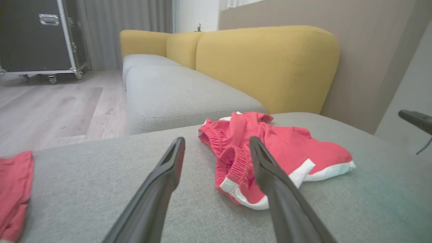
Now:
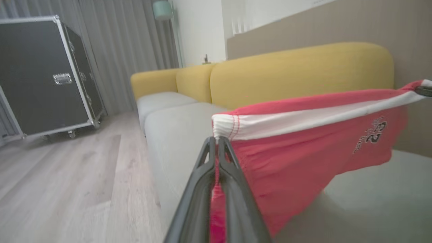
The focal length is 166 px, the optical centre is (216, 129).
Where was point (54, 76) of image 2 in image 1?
[39, 15]
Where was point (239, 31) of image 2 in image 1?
[234, 4]
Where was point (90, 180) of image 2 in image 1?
[68, 118]
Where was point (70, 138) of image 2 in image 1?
[50, 82]
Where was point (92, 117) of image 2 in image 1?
[75, 65]
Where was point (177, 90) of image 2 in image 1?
[165, 55]
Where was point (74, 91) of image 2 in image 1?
[59, 34]
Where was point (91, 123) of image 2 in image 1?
[74, 71]
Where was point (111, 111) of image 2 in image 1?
[95, 67]
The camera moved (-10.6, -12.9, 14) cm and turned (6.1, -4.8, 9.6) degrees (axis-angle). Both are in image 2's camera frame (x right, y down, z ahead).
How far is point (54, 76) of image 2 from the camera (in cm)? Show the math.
Match in image 1: (39, 15)
Lens distortion: too large to triangulate
Depth by eye ≈ 165.6 cm
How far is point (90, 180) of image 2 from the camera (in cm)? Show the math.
Match in image 1: (68, 118)
Lens distortion: too large to triangulate
Depth by eye ≈ 109.1 cm
